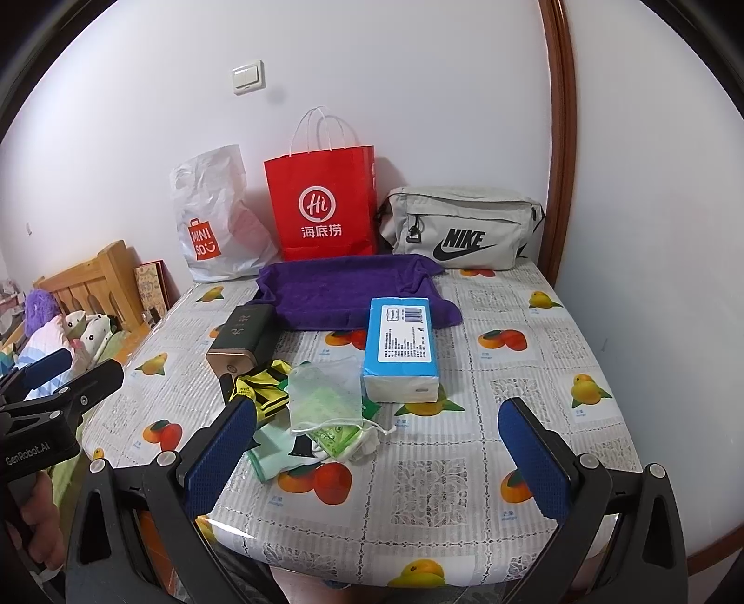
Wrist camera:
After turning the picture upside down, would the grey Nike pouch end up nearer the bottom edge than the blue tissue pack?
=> yes
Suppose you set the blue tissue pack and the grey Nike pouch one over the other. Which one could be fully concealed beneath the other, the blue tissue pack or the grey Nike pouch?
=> the blue tissue pack
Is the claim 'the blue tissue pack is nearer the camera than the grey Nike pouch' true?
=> yes
